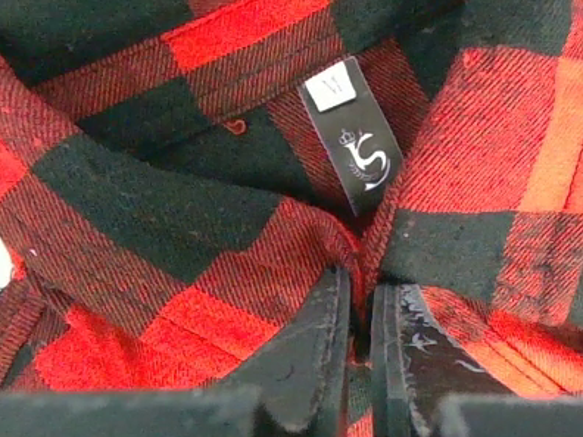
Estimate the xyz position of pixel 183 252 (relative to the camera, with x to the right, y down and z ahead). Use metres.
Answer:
(-0.021, 0.007, 0.130)

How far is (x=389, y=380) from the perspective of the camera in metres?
0.080

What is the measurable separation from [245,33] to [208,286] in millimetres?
56

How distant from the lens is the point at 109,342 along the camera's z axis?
14.4 centimetres

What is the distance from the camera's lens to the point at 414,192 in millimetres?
124

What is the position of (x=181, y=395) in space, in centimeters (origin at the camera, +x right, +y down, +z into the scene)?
(-0.6, 0.9, 3.5)

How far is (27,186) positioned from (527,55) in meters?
0.101

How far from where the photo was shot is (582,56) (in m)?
0.124

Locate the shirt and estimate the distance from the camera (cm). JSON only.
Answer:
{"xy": [577, 139], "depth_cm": 12.8}

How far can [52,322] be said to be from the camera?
0.147 metres

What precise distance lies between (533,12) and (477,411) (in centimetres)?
11.0

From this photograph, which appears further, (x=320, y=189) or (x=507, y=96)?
(x=320, y=189)

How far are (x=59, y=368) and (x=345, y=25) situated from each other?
9.9cm

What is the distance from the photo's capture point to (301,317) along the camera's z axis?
108 mm

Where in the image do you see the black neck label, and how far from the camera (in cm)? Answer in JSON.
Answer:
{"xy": [359, 146], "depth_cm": 14.7}

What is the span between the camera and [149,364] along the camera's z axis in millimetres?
145

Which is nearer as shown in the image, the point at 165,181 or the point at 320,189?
the point at 165,181

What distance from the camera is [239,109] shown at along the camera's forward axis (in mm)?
147
